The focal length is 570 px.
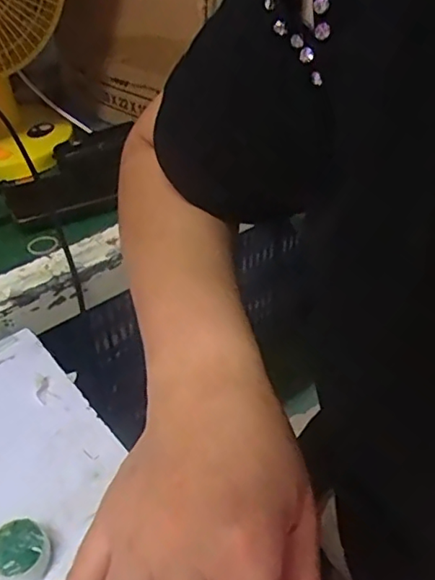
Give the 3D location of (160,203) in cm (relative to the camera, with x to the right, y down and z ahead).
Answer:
(-3.6, -5.4, 35.9)

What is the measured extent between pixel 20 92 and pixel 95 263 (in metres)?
0.433

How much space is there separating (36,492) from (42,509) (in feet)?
0.041

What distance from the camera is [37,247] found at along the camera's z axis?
563 millimetres

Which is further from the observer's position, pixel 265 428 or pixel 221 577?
pixel 265 428

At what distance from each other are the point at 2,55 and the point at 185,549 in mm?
592

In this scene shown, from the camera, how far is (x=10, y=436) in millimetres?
384

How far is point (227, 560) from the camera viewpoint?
0.198 metres

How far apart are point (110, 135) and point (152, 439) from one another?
535mm

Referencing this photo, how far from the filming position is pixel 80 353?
3.293ft

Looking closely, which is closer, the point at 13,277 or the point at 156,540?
the point at 156,540

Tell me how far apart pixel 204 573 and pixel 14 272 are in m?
0.370

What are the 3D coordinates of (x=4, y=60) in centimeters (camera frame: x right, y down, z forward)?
(-23.9, -25.8, 62.7)

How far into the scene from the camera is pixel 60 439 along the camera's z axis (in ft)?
1.246

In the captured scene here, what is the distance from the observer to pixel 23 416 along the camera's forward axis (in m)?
0.397

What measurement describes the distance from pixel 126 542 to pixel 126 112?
62.2 centimetres

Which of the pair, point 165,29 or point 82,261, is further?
point 165,29

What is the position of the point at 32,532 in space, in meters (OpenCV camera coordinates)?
(-0.104, 0.137, 0.313)

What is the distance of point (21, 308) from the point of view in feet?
1.581

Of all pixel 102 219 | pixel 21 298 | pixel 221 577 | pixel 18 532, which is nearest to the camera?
pixel 221 577

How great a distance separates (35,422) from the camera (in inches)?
15.43

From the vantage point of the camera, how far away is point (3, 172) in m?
0.658

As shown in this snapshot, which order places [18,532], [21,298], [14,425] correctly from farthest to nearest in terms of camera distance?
[21,298], [14,425], [18,532]
